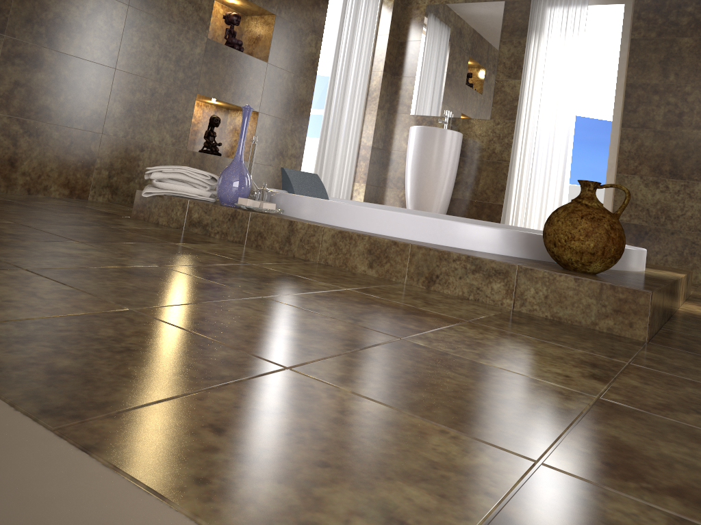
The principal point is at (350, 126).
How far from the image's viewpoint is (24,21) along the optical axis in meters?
2.77

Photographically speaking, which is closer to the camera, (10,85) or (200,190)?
(200,190)

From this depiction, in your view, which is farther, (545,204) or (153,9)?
(545,204)

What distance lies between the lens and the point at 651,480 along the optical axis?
0.61m

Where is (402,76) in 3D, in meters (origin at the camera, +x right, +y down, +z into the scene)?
(0.50, -0.48, 5.67)

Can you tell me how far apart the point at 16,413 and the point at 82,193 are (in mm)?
2759

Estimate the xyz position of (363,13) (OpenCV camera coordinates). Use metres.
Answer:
(0.11, -0.98, 5.13)

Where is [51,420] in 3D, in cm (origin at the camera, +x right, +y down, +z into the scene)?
(-27, 27, 54)

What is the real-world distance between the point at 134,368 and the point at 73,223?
147 centimetres

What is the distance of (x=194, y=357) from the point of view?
78 cm

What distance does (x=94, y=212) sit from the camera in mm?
2521

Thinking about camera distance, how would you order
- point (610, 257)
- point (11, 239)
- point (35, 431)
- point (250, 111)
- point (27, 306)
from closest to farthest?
point (35, 431)
point (27, 306)
point (11, 239)
point (610, 257)
point (250, 111)

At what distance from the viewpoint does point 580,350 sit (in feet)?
4.01

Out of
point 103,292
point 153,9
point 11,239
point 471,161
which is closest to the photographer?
point 103,292

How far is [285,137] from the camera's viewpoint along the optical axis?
4426 mm

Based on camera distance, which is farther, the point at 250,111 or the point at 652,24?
the point at 652,24

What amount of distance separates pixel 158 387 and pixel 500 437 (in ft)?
1.27

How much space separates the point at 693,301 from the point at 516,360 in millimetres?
2168

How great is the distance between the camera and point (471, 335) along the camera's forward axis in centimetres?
119

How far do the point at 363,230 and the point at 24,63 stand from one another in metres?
1.85

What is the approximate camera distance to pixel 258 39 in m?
4.29

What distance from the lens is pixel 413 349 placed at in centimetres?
101

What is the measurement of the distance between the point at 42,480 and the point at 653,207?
4620mm
